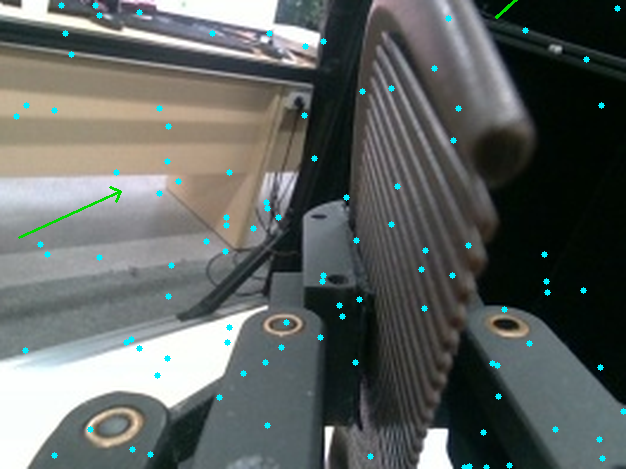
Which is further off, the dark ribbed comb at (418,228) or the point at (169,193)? The point at (169,193) is the farther one.
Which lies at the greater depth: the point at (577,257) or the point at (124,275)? I think the point at (124,275).
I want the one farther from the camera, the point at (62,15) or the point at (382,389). The point at (62,15) is further away.
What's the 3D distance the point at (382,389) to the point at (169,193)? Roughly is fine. Best guess: 2.4 m.
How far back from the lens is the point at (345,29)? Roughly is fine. 1.4 m or so.
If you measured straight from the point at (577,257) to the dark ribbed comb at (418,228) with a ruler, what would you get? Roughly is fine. Close to 1.2 m.
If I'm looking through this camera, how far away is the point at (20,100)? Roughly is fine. Around 1.3 m.
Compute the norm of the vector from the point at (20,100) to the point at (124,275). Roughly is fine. Straight line: 0.6 m.
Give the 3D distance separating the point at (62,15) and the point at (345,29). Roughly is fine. 0.7 m or so.
